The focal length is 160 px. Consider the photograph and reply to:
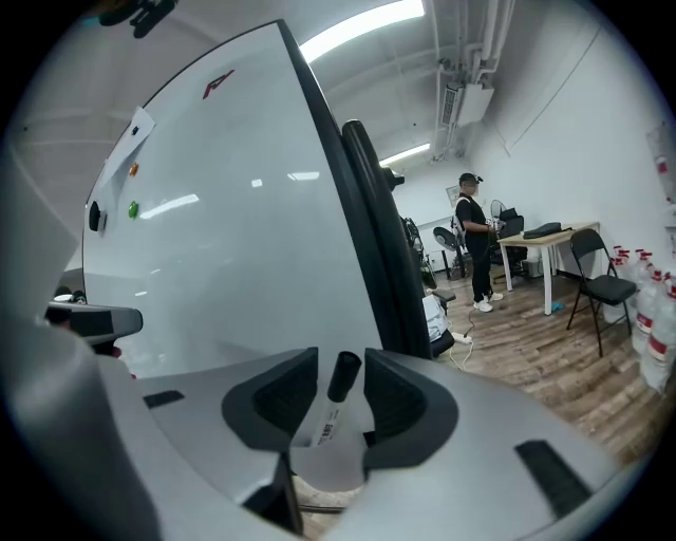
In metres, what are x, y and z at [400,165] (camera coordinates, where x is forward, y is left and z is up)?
(3.894, -1.705, 2.973)

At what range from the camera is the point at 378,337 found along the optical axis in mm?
133

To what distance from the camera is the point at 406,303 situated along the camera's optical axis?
11.8 centimetres

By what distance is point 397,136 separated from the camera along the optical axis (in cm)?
299.2

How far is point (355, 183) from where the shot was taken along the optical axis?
0.123m

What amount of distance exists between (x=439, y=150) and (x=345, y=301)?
541.3 centimetres

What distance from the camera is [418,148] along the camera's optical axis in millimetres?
2841

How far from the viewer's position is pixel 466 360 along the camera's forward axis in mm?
1161

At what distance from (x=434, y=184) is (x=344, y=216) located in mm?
5321

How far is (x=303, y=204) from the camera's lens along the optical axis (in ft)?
0.431

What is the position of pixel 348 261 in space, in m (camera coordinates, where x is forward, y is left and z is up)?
(0.131, -0.006, 0.007)

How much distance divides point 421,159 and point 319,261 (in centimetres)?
531.3

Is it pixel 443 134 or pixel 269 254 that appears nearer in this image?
pixel 269 254

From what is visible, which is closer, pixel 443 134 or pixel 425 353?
pixel 425 353

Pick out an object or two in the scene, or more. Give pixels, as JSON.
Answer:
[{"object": "large white whiteboard", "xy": [231, 232]}]

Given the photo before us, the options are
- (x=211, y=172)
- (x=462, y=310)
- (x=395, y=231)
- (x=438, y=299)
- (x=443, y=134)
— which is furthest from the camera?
(x=443, y=134)

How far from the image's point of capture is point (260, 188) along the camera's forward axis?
0.133 m

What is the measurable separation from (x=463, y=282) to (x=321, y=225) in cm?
429.0
